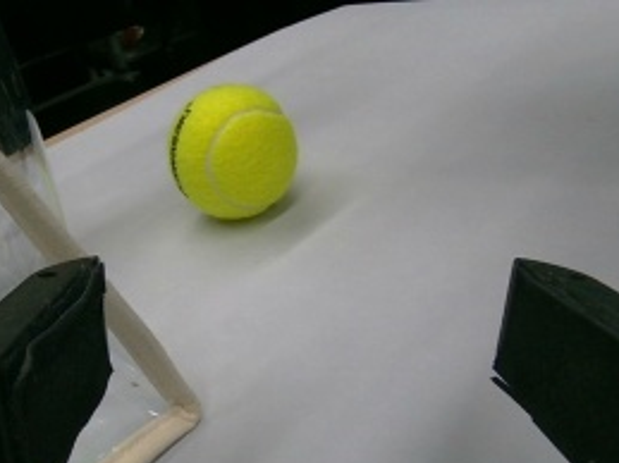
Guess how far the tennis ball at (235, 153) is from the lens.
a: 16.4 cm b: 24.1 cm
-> b
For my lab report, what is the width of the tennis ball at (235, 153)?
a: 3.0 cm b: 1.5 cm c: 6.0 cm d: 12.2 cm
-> c
